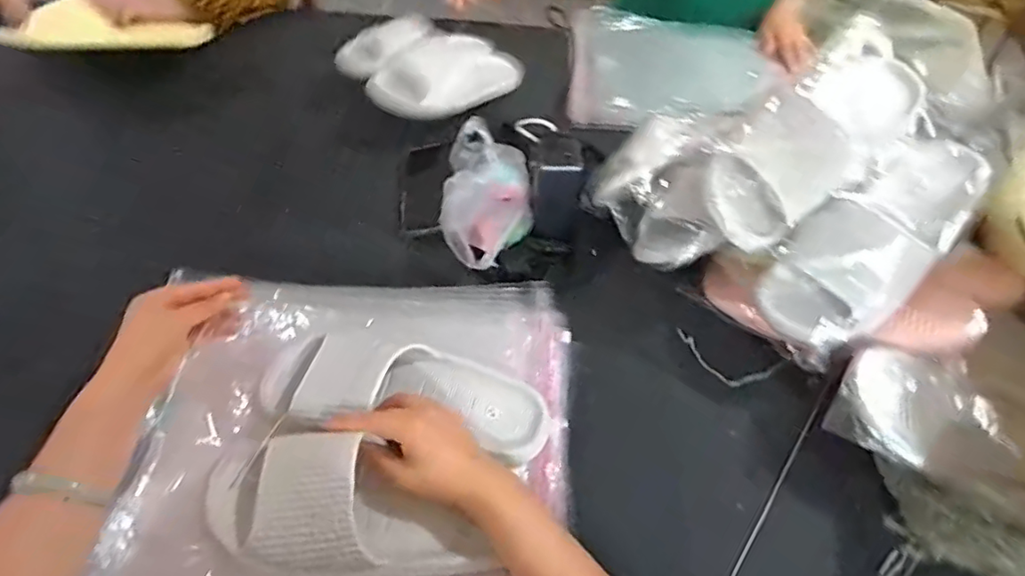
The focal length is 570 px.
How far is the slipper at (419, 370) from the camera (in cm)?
54.8
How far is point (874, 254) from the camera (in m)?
0.50
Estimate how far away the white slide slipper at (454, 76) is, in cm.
82.9
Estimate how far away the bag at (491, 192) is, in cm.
68.3
